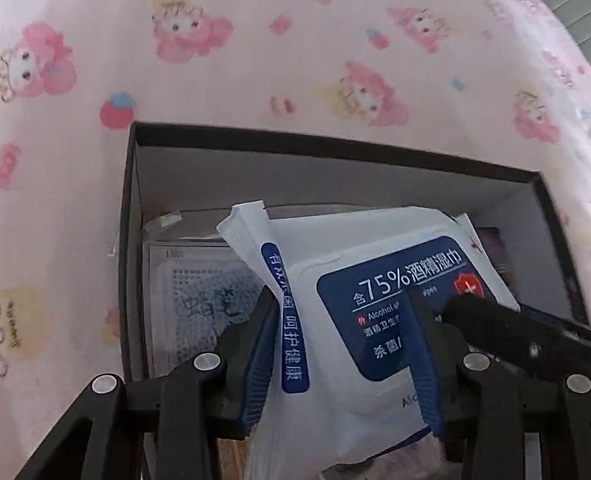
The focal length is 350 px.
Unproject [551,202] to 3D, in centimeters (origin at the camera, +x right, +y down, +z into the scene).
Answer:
(20.6, -2.6, 23.1)

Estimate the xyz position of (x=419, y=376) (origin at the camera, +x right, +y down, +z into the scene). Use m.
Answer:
(0.033, 0.039, 0.089)

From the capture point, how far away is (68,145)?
19.9 cm

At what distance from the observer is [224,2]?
29.3 centimetres

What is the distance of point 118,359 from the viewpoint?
18.0 cm

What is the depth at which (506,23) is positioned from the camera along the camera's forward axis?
1.337 ft

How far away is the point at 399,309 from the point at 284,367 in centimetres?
4.5

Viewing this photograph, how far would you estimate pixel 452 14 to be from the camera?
1.249 ft

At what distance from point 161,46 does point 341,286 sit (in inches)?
10.01

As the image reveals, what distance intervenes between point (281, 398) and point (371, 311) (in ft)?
0.146

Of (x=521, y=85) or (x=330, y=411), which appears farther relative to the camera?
(x=521, y=85)

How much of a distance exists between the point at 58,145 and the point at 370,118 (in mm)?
269

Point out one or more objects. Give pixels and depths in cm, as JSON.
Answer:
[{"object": "box", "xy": [329, 181], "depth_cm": 20.0}]

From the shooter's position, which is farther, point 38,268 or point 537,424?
point 38,268

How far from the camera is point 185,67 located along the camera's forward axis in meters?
0.256

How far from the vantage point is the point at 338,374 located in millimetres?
111

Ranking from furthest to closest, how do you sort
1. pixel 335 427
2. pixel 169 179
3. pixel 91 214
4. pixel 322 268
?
pixel 91 214 → pixel 169 179 → pixel 322 268 → pixel 335 427

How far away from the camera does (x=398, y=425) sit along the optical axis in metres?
0.112
